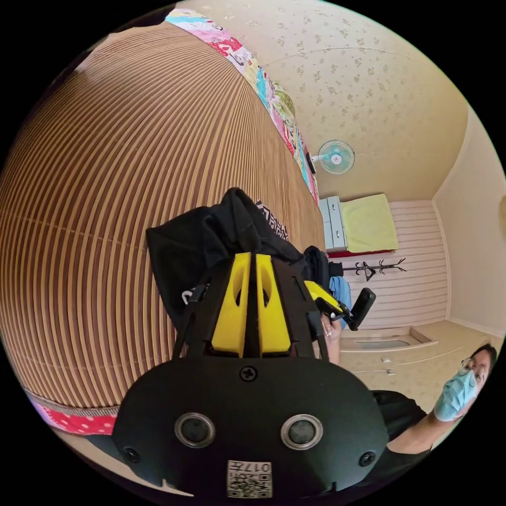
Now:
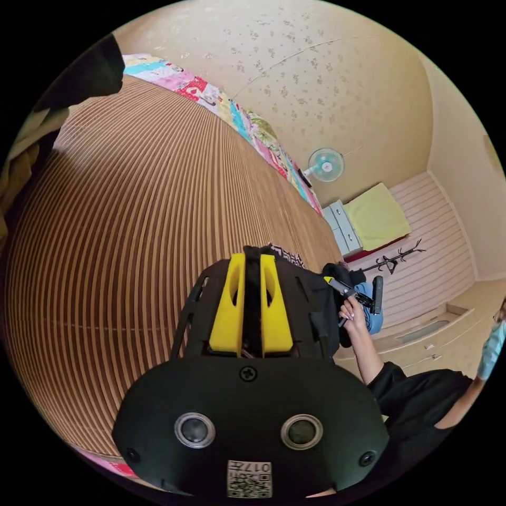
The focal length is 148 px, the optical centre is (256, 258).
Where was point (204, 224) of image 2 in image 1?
[196, 156]
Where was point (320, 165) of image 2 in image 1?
[329, 155]
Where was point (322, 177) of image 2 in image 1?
[328, 167]
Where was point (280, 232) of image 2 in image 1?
[272, 197]
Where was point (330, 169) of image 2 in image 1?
[338, 162]
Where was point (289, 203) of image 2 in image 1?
[288, 176]
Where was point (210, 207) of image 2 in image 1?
[207, 144]
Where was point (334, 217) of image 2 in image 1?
[328, 210]
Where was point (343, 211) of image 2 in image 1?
[339, 208]
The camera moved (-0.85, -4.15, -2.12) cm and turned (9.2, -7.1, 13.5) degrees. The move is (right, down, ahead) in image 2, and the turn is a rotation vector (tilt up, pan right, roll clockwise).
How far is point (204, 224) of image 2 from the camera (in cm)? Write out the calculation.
Same point in image 1: (196, 156)
Lens distortion: too large to triangulate
Depth by eye ~ 23.2 cm
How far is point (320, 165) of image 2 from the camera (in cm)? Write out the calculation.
Same point in image 1: (329, 155)
Lens distortion: too large to triangulate
Depth by eye ~ 128.5 cm
